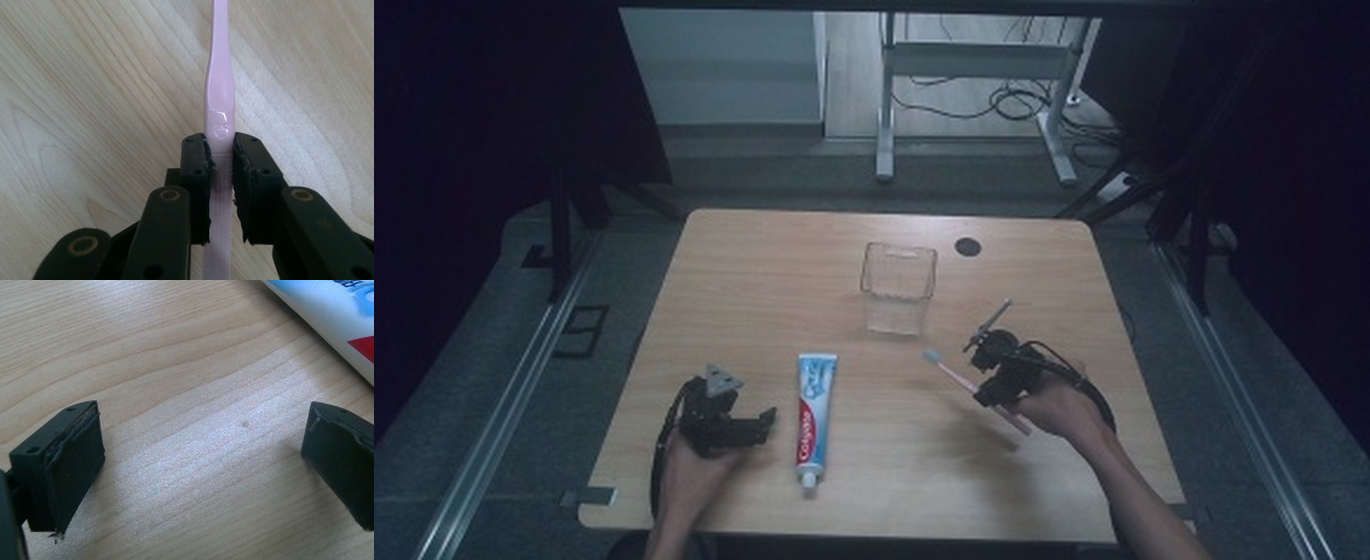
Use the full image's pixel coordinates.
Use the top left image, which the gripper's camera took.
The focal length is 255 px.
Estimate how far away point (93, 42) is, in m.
0.149
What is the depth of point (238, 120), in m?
0.150
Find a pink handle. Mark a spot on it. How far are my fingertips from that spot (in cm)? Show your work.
Where the fingertips would meet: at (217, 154), depth ≈ 11.2 cm
Pink handle: at (218, 117), depth ≈ 9.7 cm
Forward = object depth - fingertip depth = 9.7 - 11.2 = -1.5 cm
Right of the fingertips ≈ 0.0 cm
Down from the fingertips ≈ -1.5 cm
Distance = √(forward² + right² + down²) = √((-1.5)² + 0.0² + (-1.5)²) = 2.1 cm
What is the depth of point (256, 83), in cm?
14.9
